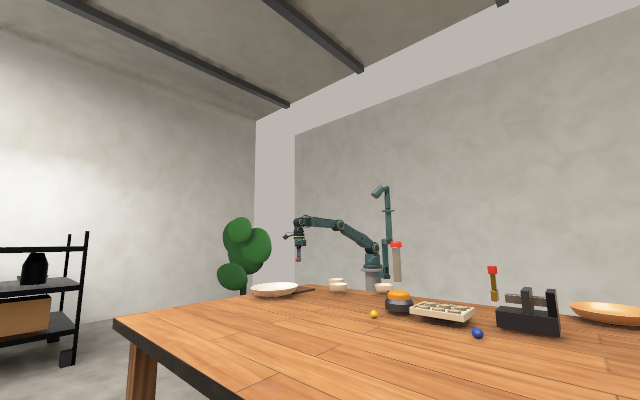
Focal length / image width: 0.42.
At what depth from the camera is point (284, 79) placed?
504.3 centimetres

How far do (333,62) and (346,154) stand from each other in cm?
256.4

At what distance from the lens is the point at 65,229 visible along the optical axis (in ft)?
13.111

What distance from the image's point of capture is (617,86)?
12.598ft

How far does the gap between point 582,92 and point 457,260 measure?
308.8cm

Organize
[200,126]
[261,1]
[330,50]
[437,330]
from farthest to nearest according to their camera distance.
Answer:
[200,126], [330,50], [261,1], [437,330]

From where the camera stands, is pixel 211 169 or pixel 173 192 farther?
pixel 211 169

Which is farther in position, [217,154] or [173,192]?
[217,154]

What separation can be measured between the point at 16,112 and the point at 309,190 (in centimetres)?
543.1

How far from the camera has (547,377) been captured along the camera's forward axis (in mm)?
676

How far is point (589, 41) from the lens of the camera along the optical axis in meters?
4.080

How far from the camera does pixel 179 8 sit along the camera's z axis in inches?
137.56

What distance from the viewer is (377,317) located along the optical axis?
1.203m

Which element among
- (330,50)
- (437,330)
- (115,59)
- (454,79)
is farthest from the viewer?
(454,79)

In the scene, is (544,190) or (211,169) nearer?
(544,190)

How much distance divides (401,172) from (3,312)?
5.789 metres

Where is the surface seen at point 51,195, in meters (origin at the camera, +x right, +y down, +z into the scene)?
(-3.744, -0.063, 3.926)

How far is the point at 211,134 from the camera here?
5.840m

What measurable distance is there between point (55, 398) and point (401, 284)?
16.436 feet

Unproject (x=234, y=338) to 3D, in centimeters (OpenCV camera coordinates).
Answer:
(-29.8, 48.3, 98.2)

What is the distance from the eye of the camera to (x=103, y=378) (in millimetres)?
2365

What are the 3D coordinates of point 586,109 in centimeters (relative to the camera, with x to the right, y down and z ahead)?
(381.1, -129.4, 402.6)

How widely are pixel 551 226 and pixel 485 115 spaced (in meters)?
2.072
